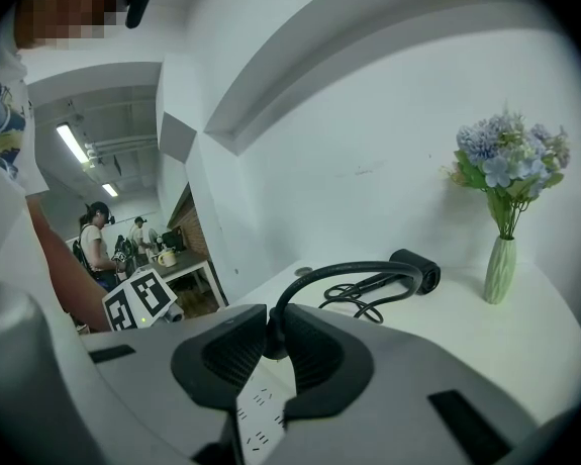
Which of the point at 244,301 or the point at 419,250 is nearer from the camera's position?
the point at 419,250

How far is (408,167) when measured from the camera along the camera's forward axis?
320mm

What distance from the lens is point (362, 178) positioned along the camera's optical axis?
411mm

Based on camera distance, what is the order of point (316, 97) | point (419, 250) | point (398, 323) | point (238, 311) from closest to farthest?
1. point (238, 311)
2. point (398, 323)
3. point (419, 250)
4. point (316, 97)

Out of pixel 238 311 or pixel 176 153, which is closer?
pixel 238 311

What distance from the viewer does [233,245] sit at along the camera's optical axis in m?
0.748

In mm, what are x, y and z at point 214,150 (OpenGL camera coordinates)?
(-394, 434, -683)

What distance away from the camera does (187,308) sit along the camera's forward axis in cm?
181.1

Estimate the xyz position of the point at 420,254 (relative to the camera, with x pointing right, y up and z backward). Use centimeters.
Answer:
(36.1, -6.1, -35.3)

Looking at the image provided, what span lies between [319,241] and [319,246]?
0.070ft

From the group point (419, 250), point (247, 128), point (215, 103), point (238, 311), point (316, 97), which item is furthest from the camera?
point (247, 128)

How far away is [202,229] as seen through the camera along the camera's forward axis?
99.9 cm

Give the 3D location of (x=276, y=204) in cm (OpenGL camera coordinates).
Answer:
(-6.4, 12.7, -68.4)

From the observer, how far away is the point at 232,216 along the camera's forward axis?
2.455 ft

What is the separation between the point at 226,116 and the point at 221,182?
33.4 centimetres

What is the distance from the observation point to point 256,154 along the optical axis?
26.42 inches

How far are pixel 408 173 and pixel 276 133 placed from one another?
50.0 centimetres

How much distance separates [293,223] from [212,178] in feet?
1.525

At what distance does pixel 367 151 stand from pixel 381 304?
394 millimetres

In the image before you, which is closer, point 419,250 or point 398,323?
point 398,323

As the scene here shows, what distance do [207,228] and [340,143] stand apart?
0.870 meters

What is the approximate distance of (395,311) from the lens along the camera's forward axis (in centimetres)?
26.5

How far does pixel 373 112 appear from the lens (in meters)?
0.324
